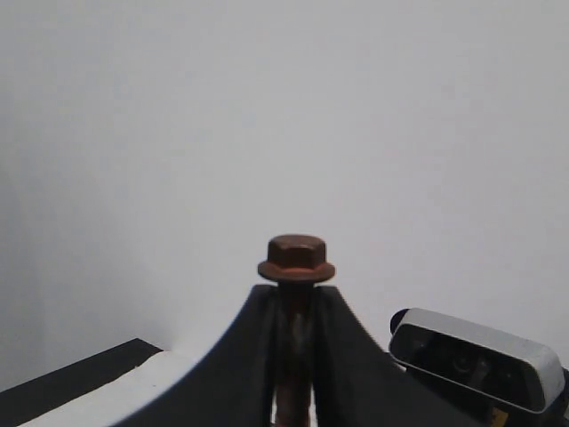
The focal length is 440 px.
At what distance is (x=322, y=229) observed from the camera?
27.38 inches

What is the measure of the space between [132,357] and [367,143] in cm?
56.6

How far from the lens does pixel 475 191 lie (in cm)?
60.1

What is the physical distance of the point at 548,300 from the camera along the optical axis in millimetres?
576

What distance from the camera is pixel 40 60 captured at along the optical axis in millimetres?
894

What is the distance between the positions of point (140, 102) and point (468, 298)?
25.34 inches

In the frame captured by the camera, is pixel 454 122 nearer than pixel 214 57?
Yes

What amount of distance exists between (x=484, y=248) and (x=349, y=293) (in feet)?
0.676

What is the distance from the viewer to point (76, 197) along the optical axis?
35.06 inches

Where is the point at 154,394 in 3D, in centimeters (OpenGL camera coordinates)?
(-20.8, -31.8, -70.4)

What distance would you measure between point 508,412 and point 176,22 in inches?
29.67

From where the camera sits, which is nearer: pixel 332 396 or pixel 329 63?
pixel 332 396

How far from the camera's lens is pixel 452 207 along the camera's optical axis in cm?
61.4

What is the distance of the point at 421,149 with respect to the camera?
2.048ft

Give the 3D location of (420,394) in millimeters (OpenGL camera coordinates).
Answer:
(21, -31, -69)

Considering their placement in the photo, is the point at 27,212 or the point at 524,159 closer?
the point at 524,159

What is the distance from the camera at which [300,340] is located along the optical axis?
0.356ft
